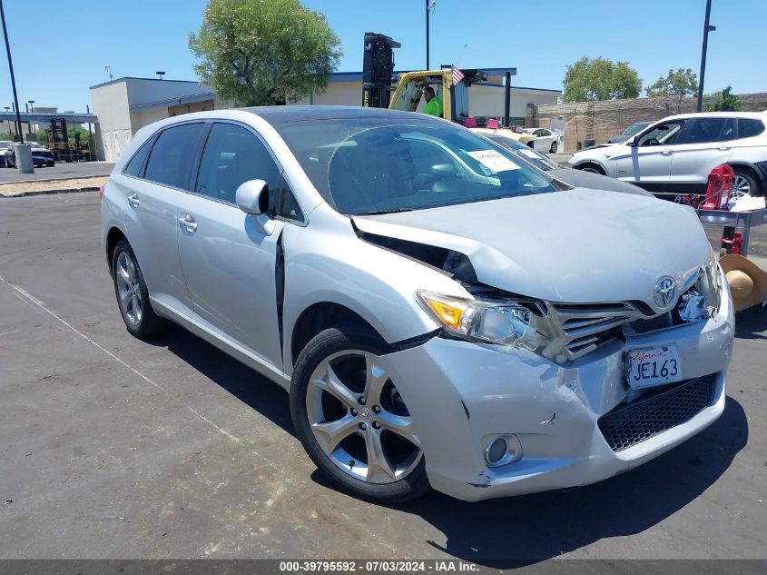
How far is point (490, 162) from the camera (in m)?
3.984
